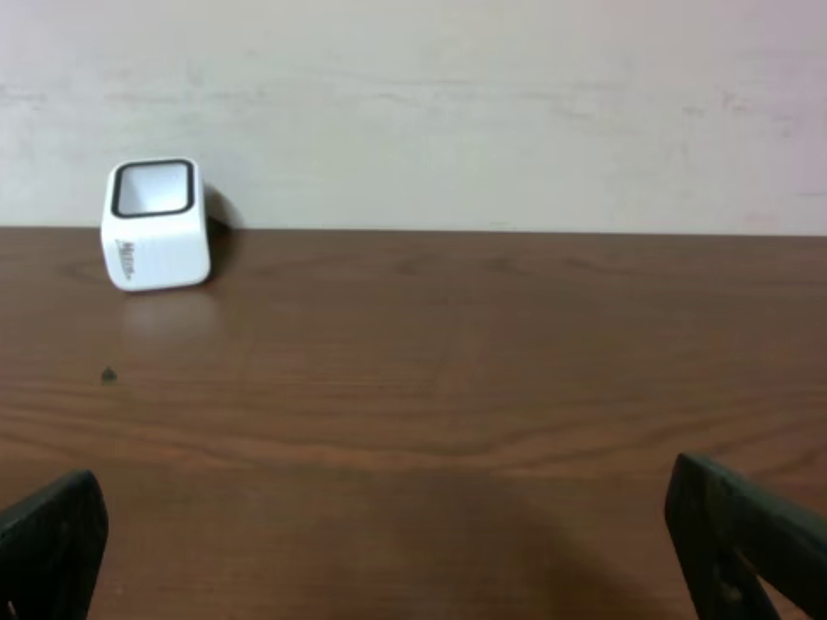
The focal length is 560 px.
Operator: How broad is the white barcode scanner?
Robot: 8.6 cm
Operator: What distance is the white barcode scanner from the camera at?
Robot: 47.0 cm
